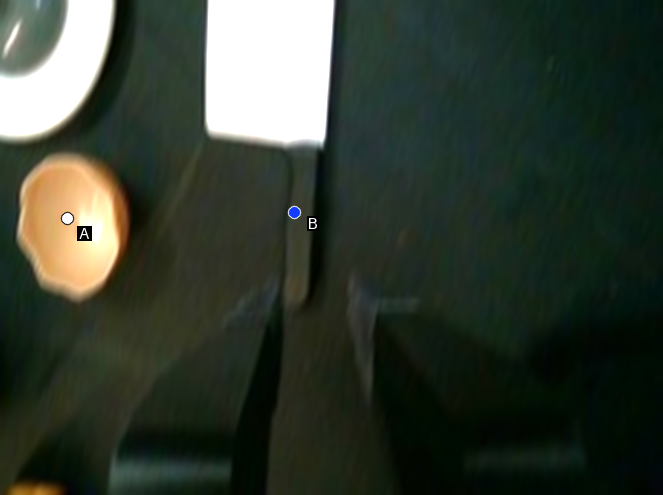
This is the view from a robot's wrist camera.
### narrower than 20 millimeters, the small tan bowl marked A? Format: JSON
{"result": false}

